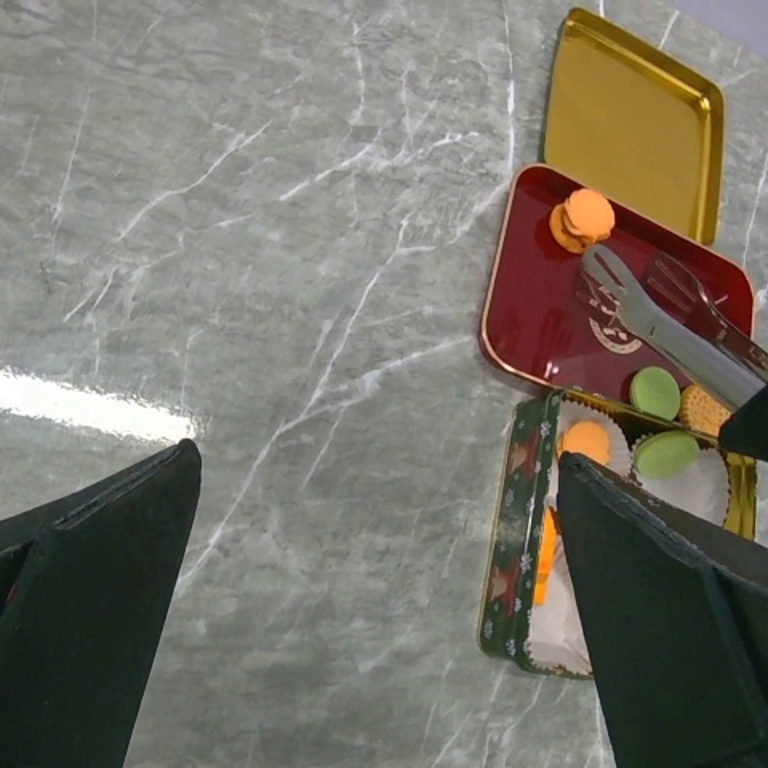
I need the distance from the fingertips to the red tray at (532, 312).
I'd put it at 32.9 centimeters.
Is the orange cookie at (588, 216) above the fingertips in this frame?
Yes.
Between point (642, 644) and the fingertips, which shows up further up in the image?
The fingertips are further up in the image.
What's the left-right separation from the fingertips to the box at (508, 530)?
Maybe 7.2 centimeters to the right.
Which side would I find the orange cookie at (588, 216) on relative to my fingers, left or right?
Right!
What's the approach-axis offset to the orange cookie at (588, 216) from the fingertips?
31.1 centimeters from the fingertips.
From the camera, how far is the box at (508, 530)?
About 39.3 centimeters.
